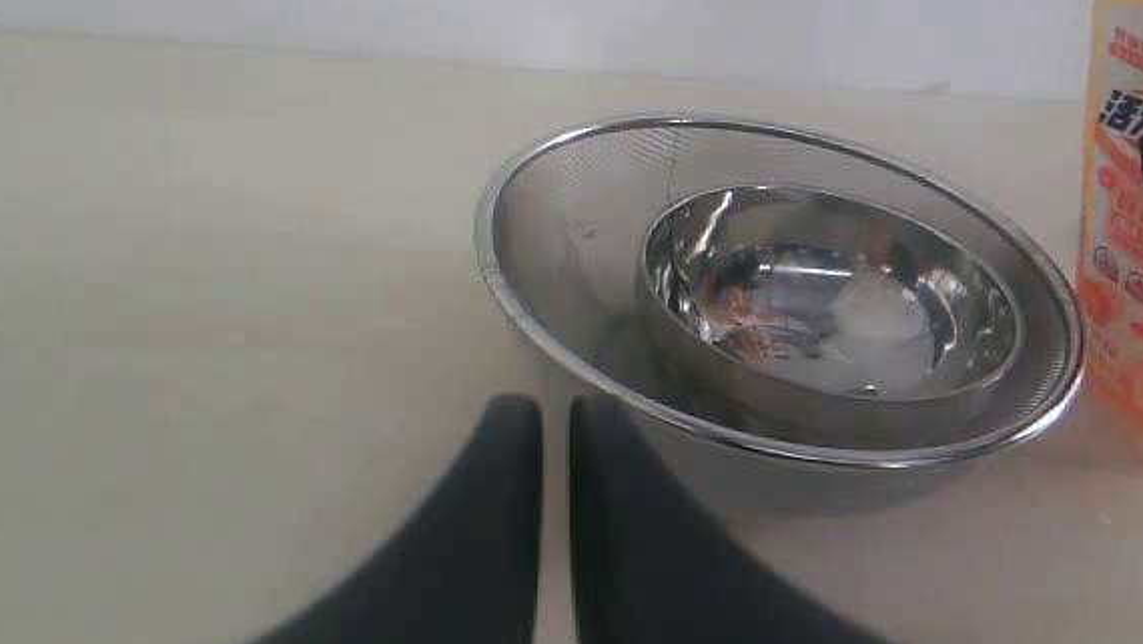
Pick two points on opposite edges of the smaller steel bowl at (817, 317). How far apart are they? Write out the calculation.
Actual size ~ 10.7 cm
Edge pixels: (638, 279), (1015, 358)
Size in pixels = sqrt((1015 - 638)**2 + (358 - 279)**2) = 385 px
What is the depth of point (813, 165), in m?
0.360
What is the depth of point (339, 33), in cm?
66.7
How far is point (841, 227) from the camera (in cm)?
33.2
